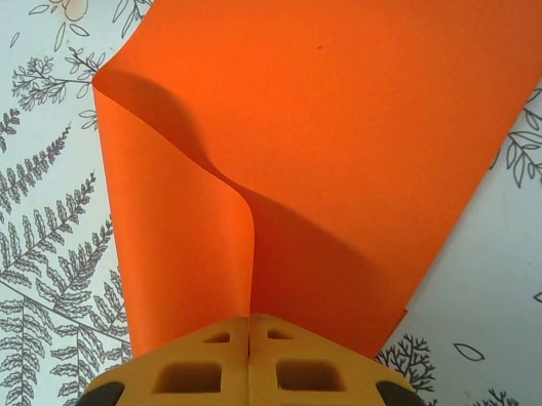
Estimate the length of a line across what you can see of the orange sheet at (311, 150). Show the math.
Actual span ~ 9.7 cm
Endpoints: (103, 150), (496, 150)
Span in the image = 496 - 103 = 393 px
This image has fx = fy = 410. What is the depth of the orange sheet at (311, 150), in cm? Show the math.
Depth = focal length * actual span / span in the image = 410 * 9.7 / 393 = 10.1 cm
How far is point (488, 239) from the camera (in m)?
0.08
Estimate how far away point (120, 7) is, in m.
0.12
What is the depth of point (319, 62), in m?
0.10
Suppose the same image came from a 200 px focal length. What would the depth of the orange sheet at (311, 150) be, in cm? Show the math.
Depth = focal length * actual span / span in the image = 200 * 9.7 / 393 = 4.9 cm
